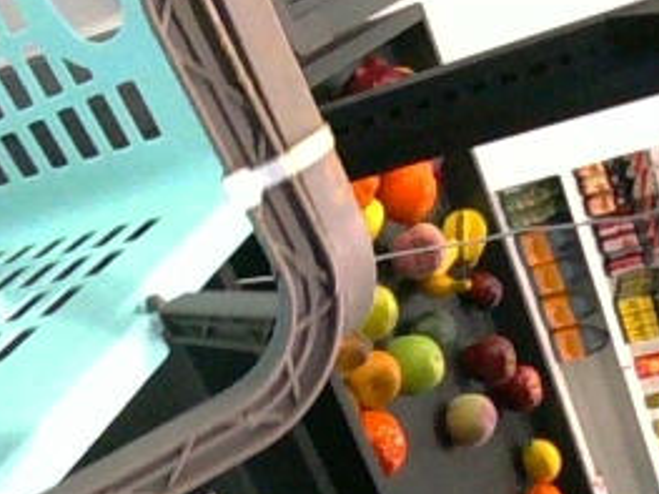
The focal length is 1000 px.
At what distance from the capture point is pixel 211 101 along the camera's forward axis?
218 mm

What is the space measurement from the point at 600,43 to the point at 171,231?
48.1 centimetres

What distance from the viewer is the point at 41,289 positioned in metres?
0.37

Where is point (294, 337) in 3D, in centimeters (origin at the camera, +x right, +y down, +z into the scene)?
(-0.7, 2.0, 22.2)

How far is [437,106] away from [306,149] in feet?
2.01

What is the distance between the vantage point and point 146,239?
14.99 inches

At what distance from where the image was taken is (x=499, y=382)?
1629 millimetres

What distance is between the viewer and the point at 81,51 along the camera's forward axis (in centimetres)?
41.6

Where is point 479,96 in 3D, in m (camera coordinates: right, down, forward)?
(0.120, -0.118, 0.804)

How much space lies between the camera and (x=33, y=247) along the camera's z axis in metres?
0.42

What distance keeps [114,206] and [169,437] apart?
0.722 feet

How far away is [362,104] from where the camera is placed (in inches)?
32.99

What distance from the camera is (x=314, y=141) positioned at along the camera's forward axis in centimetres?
22.1

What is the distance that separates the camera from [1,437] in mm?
266

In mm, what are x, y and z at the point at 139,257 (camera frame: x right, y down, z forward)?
(-66, 4, 365)
